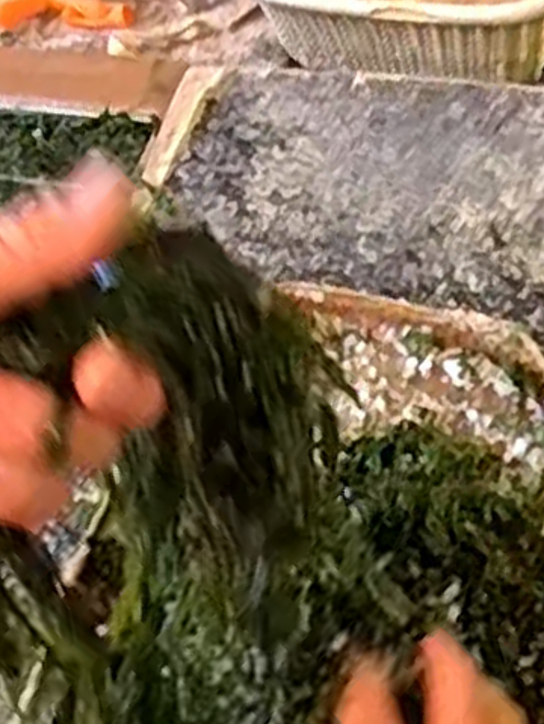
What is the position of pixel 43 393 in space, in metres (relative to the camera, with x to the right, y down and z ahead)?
(-0.054, 0.008, 0.234)

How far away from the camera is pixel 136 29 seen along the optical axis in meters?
0.830

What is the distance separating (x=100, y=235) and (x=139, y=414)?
1.74 inches

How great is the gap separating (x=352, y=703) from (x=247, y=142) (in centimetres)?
37.7

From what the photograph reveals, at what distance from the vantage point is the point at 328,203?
0.590 metres

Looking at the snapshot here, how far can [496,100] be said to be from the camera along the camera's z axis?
601 millimetres

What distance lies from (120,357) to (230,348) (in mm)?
39

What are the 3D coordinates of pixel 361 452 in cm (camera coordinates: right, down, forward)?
(4.3, 4.4, 48.8)

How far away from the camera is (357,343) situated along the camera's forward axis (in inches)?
20.93

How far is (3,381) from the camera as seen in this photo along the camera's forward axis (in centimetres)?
23.2

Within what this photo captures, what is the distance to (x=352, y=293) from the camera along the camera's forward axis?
53.1cm

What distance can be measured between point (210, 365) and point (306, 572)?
151mm

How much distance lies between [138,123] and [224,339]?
44.9 cm

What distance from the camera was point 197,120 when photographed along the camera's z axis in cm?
64.4

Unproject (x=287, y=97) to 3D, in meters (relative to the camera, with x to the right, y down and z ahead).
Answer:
(0.010, -0.165, 0.637)

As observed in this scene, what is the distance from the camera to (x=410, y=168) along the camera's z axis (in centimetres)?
59.0

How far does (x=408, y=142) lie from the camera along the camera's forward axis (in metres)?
0.600
